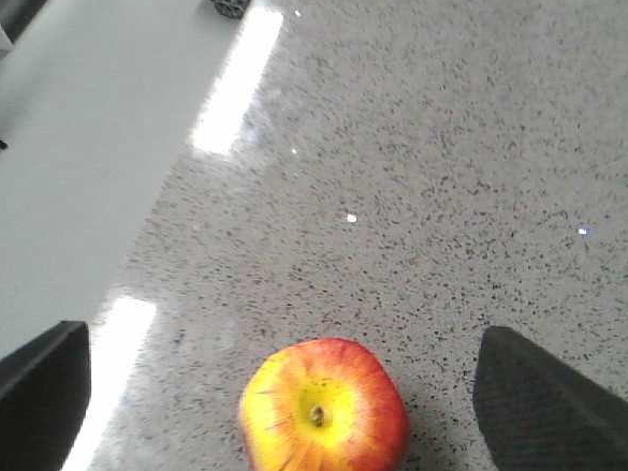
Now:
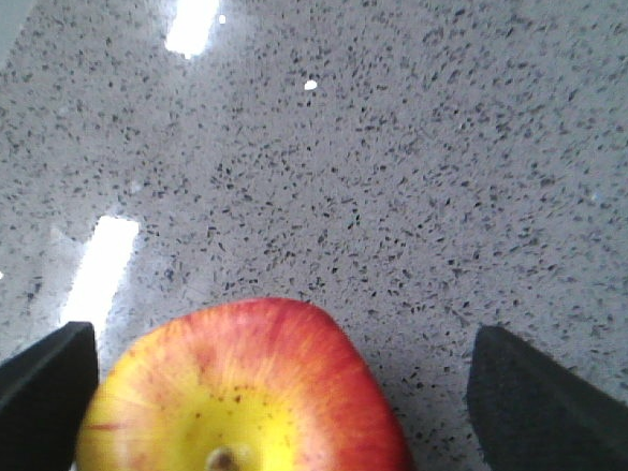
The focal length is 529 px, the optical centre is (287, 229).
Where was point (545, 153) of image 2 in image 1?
[496, 269]
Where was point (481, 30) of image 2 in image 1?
[458, 190]
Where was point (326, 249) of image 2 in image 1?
[360, 321]
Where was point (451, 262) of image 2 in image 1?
[436, 332]
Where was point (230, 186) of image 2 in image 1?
[300, 279]
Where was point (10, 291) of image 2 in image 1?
[164, 338]
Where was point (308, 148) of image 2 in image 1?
[349, 258]
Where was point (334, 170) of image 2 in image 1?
[365, 272]
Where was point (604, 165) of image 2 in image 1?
[532, 278]
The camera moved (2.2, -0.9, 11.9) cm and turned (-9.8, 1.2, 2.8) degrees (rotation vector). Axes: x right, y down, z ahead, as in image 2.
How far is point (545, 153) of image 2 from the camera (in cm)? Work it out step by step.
Match in image 1: (496, 269)
Lens distortion: small
Corrected for the turn = (496, 269) rotated by (9.8, -1.2, -2.8) degrees = (483, 168)
Parallax in x = 483 - 545 = -62 px
Pixels from centre = 483 - 287 = 196 px
Depth = (focal length * move right - pixels from centre * move ahead) / parallax = (529 * 2.2 - 196 * 11.9) / (-62) = (1163.8 - 2332.4) / (-62) = -1168.6 / (-62) = 18.8 cm
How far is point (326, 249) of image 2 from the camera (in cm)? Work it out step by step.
Match in image 1: (360, 321)
Lens distortion: small
Corrected for the turn = (360, 321) rotated by (9.8, -1.2, -2.8) degrees = (350, 226)
Parallax in x = 350 - 326 = 24 px
Pixels from centre = 350 - 287 = 63 px
Depth = (focal length * move right - pixels from centre * move ahead) / parallax = (529 * 2.2 - 63 * 11.9) / 24 = (1163.8 - 749.7) / 24 = 414.1 / 24 = 17.3 cm
